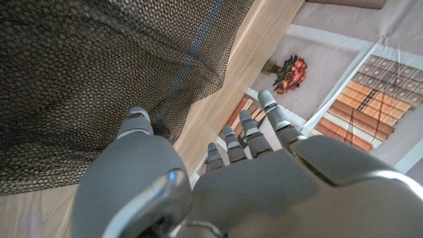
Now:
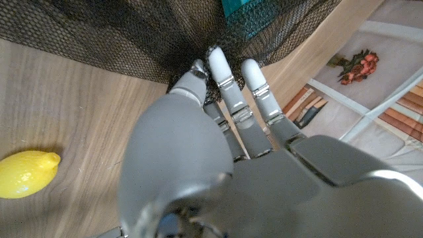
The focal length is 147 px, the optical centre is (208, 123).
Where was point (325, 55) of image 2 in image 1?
[259, 61]
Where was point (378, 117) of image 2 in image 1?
[314, 128]
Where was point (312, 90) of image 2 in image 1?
[251, 101]
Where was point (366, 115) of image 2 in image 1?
[304, 126]
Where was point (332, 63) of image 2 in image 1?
[266, 70]
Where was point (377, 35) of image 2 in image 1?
[302, 39]
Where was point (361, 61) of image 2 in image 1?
[292, 68]
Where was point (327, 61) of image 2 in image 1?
[261, 68]
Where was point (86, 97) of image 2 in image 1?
out of view
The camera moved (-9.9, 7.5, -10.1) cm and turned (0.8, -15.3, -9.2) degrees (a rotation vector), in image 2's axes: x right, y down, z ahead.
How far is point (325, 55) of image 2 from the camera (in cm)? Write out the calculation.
In image 1: (259, 61)
Lens distortion: small, but non-square pixels can throw off triangulation
Depth by eye ≈ 44.7 cm
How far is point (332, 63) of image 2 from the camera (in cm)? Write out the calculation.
In image 1: (266, 70)
Lens distortion: small, but non-square pixels can throw off triangulation
Depth by eye ≈ 46.3 cm
